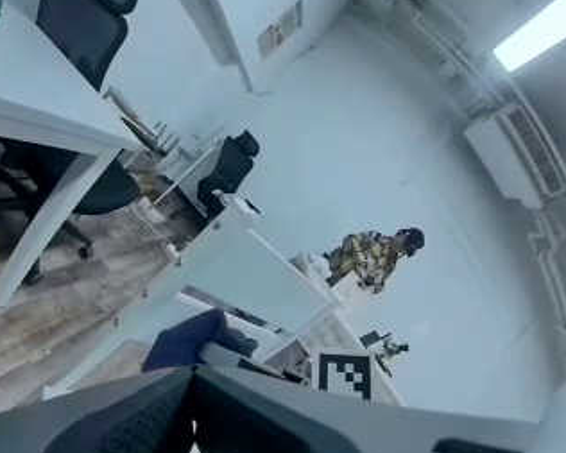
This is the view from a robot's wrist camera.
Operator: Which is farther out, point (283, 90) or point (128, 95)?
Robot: The more distant is point (283, 90).
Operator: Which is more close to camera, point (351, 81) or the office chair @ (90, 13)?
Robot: It's the office chair @ (90, 13).
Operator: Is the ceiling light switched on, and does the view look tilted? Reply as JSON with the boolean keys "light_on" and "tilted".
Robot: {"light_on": true, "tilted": true}
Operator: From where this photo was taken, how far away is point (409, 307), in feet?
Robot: It's 9.6 feet away.
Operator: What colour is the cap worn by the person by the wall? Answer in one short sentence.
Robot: The cap is black.
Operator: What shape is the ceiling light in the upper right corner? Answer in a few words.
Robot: A long rectangle
